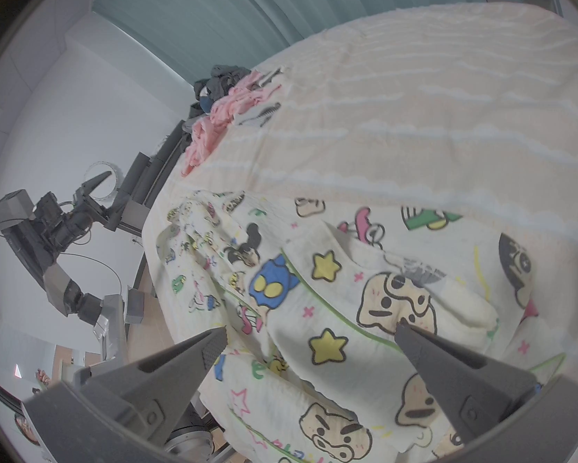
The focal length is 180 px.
<question>How far apart are the surface at [269, 393] and the surface at [235, 301] in real space, point to point?</question>
<answer>105 mm</answer>
<question>Is the surface at [287, 404] nearer than 40 mm to the camera or not? (yes/no)</question>
<answer>No</answer>
<question>Give me the depth of the surface at [163, 266].</question>
<answer>412 mm</answer>
<question>Quick one: depth of the surface at [466, 179]?</question>
<answer>97 mm</answer>
<question>Depth estimate for the surface at [288, 332], please.</question>
<answer>102 mm</answer>
<question>Need the closer of the surface at [269, 393] and the surface at [427, 273] to the camera.</question>
<answer>The surface at [427, 273]</answer>
<question>I'm checking: the surface at [235, 301] further than 90 mm from the camera? (yes/no)</question>
<answer>Yes</answer>
